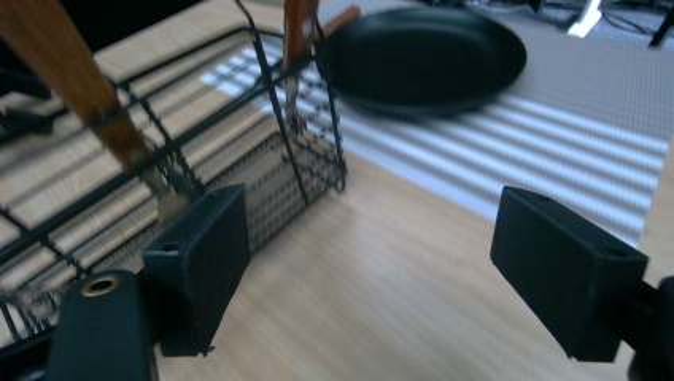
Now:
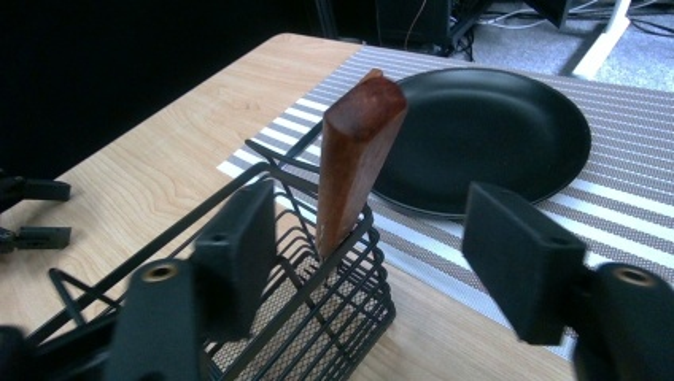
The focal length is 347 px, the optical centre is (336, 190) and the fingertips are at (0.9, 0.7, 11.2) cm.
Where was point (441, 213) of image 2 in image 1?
[395, 108]
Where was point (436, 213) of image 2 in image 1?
[391, 109]
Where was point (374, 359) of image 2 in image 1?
[328, 214]
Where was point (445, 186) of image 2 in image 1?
[403, 96]
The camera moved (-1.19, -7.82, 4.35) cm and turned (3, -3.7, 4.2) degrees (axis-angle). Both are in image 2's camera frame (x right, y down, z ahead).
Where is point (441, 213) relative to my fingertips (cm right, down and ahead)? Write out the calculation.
Same point in image 1: (395, 108)
Lens distortion: small
Without the rotation = (395, 108) rotated by (-3, 3.7, -4.2) degrees = (412, 121)
Shift in y = 121 − 213 = -92 px
Pixels from centre = 121 − 190 = -69 px
Depth = (focal length × move down − pixels from centre × move ahead) ÷ shift = (347 × (-7.82) − (-69) × 4.35) ÷ (-92) = (-2713.54 − (-300.15)) ÷ (-92) = -2413.39 ÷ (-92) = 26.2 cm
Right of the camera = (x − centre x) × depth ÷ focal length = (441 − 336) × 26.2 ÷ 347 = 7.9 cm
Down from the camera = (y − centre y) × depth ÷ focal length = (213 − 190) × 26.2 ÷ 347 = 1.7 cm
Offset = (right, down, depth) − fingertips = (7.9, 1.7, 26.2) − (0.9, 0.7, 11.2) = (7.0, 1.0, 15.0) cm
Between the fingers? no
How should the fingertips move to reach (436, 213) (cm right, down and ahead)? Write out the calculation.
Same point in image 1: (391, 109)
Lens distortion: small
Without the rotation = (391, 109) rotated by (-3, 3.7, -4.2) degrees = (408, 122)
Shift in y = 122 − 213 = -91 px
Pixels from centre = 122 − 190 = -68 px
Depth = (focal length × move down − pixels from centre × move ahead) ÷ shift = (347 × (-7.82) − (-68) × 4.35) ÷ (-91) = (-2713.54 − (-295.8)) ÷ (-91) = -2417.74 ÷ (-91) = 26.6 cm
Right of the camera = (x − centre x) × depth ÷ focal length = (436 − 336) × 26.6 ÷ 347 = 7.7 cm
Down from the camera = (y − centre y) × depth ÷ focal length = (213 − 190) × 26.6 ÷ 347 = 1.8 cm
Offset = (right, down, depth) − fingertips = (7.7, 1.8, 26.6) − (0.9, 0.7, 11.2) = (6.8, 1.1, 15.4) cm
Between the fingers? no
